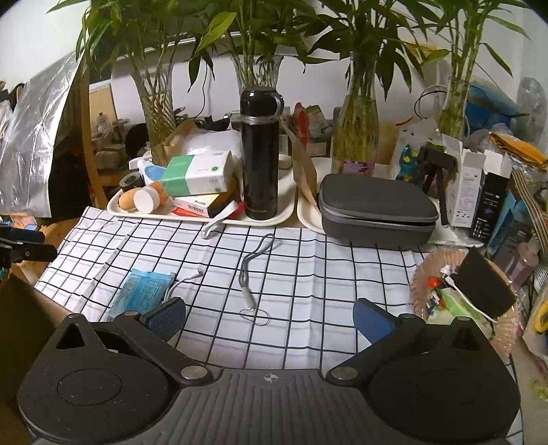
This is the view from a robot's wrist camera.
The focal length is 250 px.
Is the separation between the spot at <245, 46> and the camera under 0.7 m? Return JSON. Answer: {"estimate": true}
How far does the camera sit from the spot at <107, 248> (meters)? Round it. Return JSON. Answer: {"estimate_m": 0.44}
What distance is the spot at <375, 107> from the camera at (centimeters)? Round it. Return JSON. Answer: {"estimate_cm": 48}
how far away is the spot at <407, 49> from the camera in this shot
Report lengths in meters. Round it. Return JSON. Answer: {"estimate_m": 0.39}
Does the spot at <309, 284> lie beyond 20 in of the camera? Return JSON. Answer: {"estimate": false}
